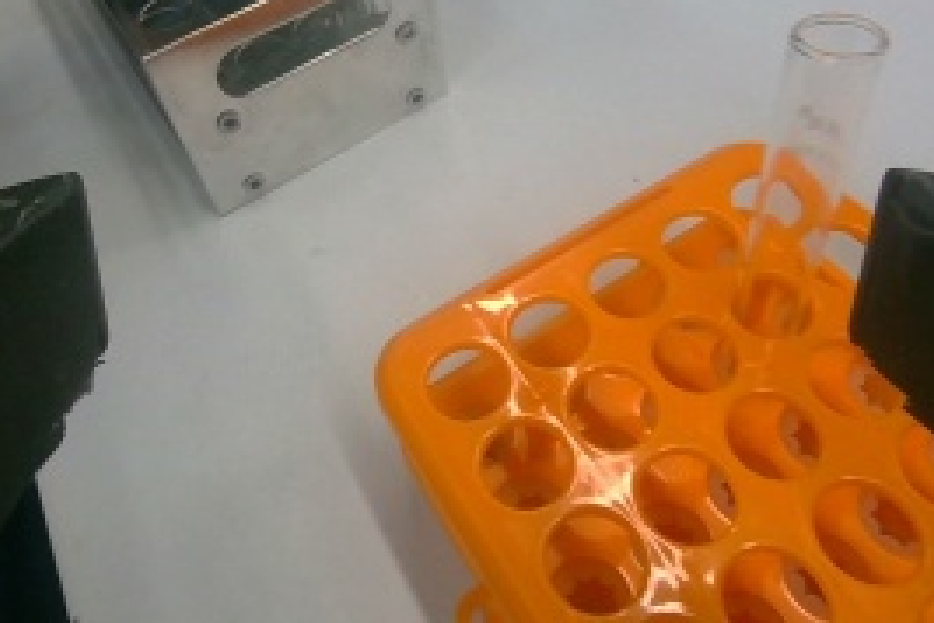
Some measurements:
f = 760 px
How wide is the test tube located at x=837, y=40 where the fingers would close on it? Answer in a sentence. Answer: I'd put it at 1.5 cm.
For this photo, is the test tube located at x=837, y=40 or the orange rack closer to the camera? Tell me briefly. Answer: The test tube, I think.
